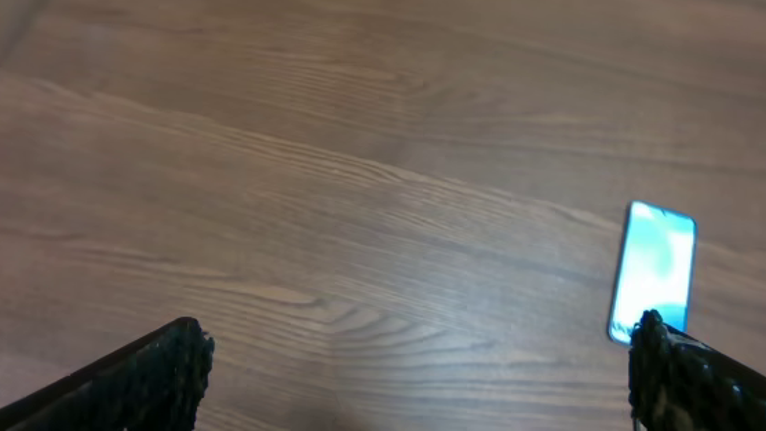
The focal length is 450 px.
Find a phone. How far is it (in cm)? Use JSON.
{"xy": [653, 278], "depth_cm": 47.9}
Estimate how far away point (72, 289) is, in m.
0.449
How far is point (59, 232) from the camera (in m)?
0.469
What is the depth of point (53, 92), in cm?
52.9
